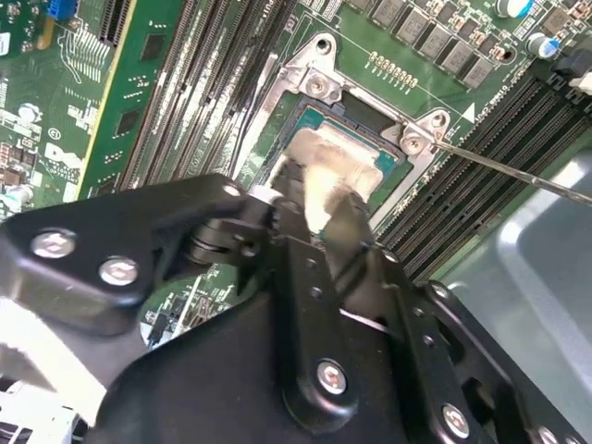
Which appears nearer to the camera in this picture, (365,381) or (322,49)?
(365,381)

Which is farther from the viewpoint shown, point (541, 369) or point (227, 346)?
point (541, 369)

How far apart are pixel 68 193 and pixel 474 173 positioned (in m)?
0.188

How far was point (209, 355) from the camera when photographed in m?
0.062

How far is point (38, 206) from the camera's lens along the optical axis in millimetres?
179

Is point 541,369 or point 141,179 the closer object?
point 541,369

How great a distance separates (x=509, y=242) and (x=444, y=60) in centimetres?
9.3

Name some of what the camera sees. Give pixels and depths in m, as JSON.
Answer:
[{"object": "pale silver cpu", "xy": [336, 158], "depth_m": 0.151}, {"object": "thin locking lever", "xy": [518, 175], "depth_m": 0.111}]

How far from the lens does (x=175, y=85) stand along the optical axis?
142mm

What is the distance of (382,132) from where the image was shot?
152 millimetres

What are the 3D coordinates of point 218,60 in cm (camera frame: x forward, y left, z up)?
(13.8, 2.8, 6.0)

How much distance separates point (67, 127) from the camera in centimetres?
15.6

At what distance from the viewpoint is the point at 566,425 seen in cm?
8.4

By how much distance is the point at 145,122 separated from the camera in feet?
0.490

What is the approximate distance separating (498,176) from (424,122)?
0.145 feet

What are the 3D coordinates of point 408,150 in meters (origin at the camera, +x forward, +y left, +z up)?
(0.151, -0.047, 0.029)

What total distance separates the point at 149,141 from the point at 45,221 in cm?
9.7

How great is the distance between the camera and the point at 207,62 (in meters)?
0.138
